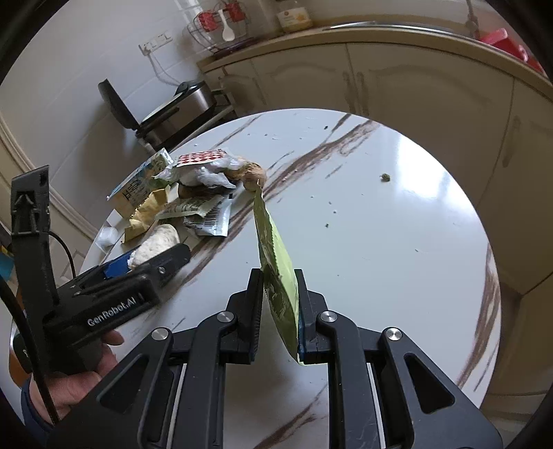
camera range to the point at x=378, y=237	141 mm
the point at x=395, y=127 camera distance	493 mm
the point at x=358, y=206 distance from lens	163 mm
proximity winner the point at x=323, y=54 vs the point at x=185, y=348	the point at x=185, y=348
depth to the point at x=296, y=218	178 mm
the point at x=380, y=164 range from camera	180 mm
